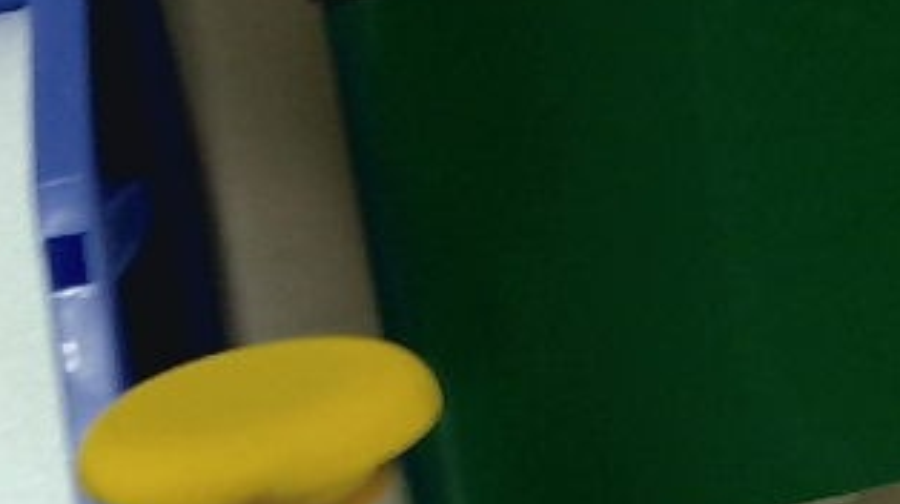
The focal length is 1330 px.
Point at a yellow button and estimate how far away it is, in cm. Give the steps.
Pixel: (262, 442)
Edge pixels: (80, 470), (437, 416)
Apparent span = √((437 − 80)² + (470 − 416)²) = 361 px
Real span ≈ 4.3 cm
Depth = focal length × real span / apparent span = 1330 × 4.3 / 361 = 15.8 cm
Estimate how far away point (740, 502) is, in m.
0.341
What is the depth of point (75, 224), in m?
0.273
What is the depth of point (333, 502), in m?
0.151
